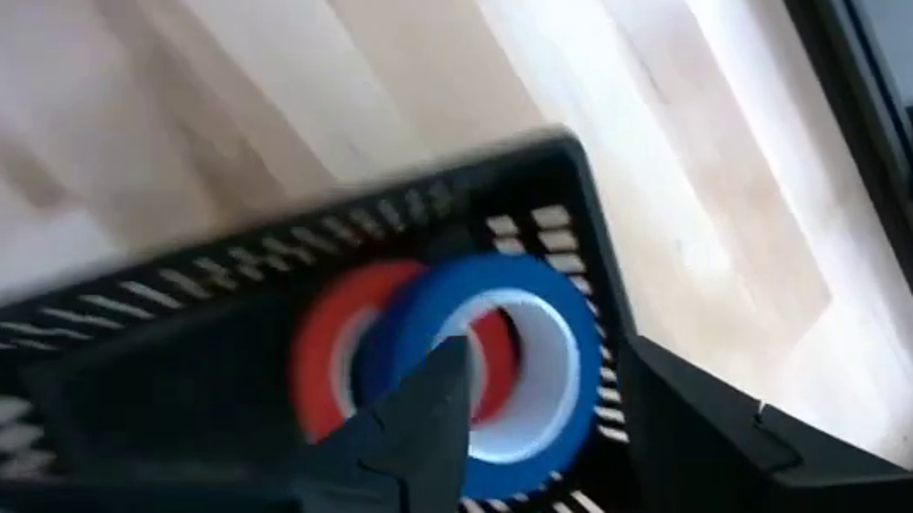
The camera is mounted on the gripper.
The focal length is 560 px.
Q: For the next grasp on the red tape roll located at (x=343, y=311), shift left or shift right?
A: left
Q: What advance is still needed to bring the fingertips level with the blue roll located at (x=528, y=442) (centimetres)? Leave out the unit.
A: 2.2
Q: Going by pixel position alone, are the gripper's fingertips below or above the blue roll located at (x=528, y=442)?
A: above
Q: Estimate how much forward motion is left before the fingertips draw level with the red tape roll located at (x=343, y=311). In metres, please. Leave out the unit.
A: 0.037
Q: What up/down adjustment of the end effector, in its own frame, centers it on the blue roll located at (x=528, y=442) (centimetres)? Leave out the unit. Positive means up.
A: -3.4
